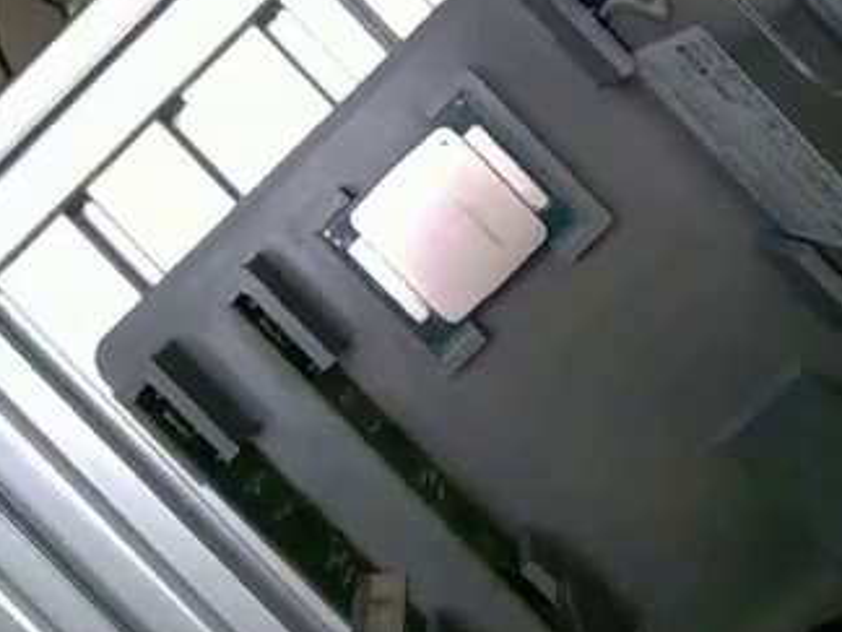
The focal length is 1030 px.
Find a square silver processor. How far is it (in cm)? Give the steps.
Pixel: (443, 222)
Edges: (385, 289), (512, 162)
Apparent size = √((512 − 385)² + (289 − 162)²) = 180 px
Real size ≈ 4.8 cm
Distance = focal length × real size ÷ apparent size = 1030 × 4.8 ÷ 180 = 27.5 cm
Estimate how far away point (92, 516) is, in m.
0.306
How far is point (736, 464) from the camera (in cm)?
28.8
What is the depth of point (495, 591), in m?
0.293
